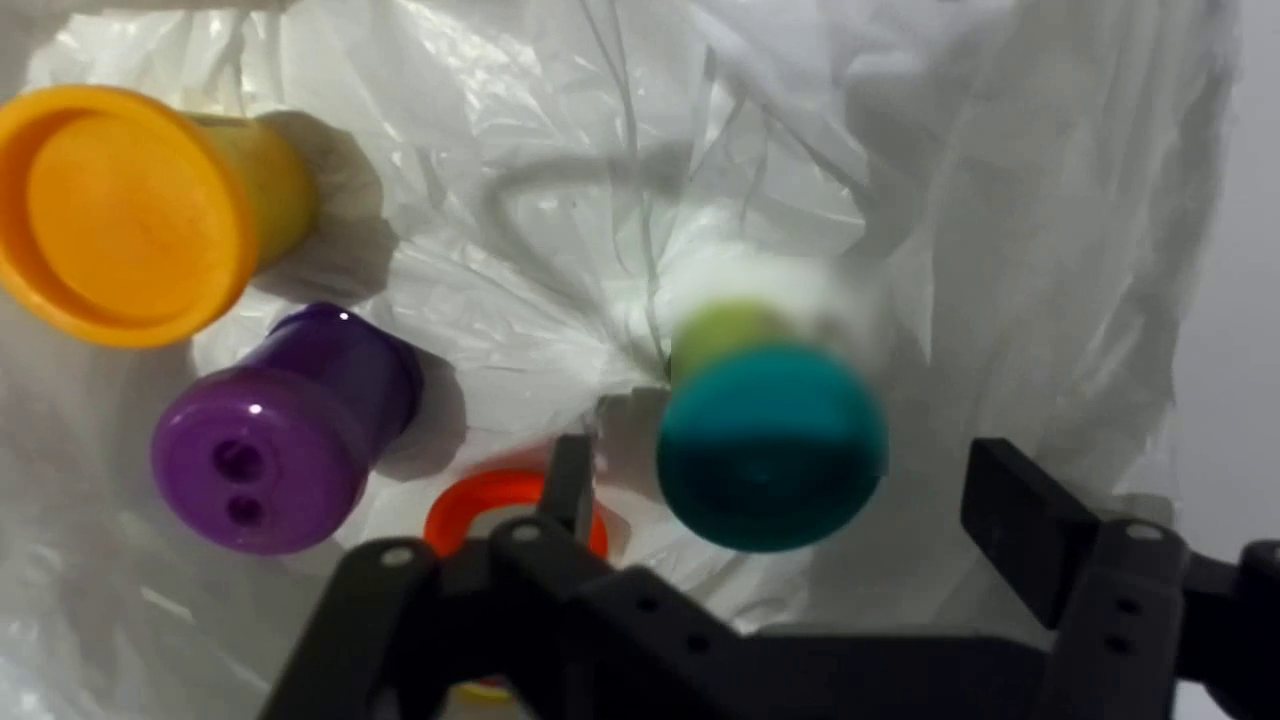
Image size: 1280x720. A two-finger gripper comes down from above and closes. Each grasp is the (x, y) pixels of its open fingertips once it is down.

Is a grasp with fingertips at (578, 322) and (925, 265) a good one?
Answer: No

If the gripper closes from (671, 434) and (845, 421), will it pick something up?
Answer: No

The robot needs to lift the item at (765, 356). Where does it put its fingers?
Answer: [[616, 432], [901, 368]]

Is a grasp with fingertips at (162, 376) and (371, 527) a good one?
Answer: Yes

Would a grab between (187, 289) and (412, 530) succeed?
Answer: No

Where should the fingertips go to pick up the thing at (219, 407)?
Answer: [[161, 404], [453, 419]]

